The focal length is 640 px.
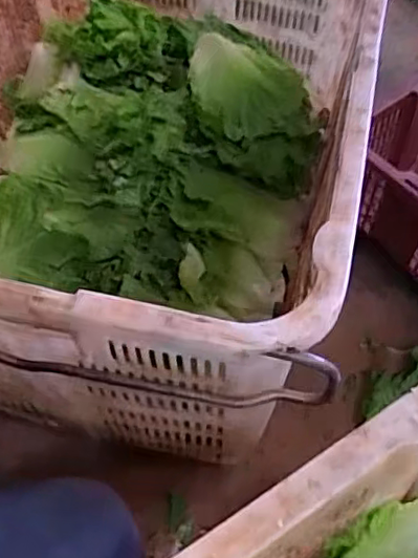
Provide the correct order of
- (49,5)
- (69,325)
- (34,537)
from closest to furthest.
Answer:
1. (34,537)
2. (69,325)
3. (49,5)

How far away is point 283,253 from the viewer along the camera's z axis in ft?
2.753

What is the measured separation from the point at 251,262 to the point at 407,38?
75.3 centimetres

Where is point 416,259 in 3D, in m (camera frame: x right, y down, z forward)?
(0.257, -0.024, 0.779)

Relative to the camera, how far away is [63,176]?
816mm

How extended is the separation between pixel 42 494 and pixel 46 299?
12.8 cm

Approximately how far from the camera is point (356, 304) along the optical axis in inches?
34.57

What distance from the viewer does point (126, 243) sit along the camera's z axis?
786mm

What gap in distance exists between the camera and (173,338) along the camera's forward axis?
432 millimetres

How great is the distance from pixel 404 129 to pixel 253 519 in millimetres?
651

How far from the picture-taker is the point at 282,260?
843 millimetres

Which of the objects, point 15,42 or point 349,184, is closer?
point 349,184

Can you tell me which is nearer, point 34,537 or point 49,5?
point 34,537

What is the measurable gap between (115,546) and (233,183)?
1.712 feet

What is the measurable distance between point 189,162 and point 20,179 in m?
0.210

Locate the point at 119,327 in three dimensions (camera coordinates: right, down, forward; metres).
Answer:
(-0.060, 0.033, 0.438)

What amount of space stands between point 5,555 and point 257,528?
0.147 m

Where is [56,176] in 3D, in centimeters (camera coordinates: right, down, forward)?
(-19.3, -12.9, 82.0)

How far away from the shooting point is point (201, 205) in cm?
80.7

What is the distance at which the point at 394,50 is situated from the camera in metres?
1.255

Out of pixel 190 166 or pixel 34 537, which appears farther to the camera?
pixel 190 166

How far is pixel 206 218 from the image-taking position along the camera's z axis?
803mm

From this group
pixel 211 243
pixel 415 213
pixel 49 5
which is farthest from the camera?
pixel 49 5
